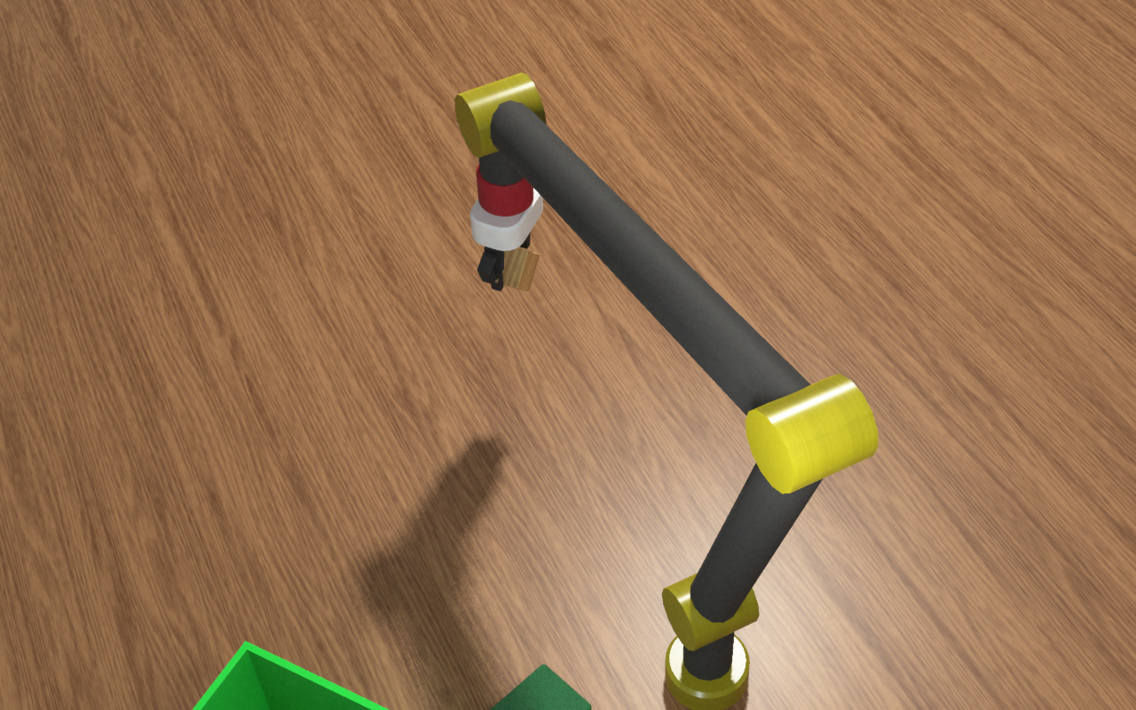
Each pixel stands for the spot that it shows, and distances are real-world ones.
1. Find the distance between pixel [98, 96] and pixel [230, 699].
1.13 m
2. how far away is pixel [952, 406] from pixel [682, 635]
0.51 m
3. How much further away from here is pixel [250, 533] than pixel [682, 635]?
0.25 m
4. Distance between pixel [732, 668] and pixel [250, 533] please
0.55 m
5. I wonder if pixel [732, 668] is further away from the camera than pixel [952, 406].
No
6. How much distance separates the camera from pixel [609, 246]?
1.21 m
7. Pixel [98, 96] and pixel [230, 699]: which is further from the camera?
Pixel [98, 96]
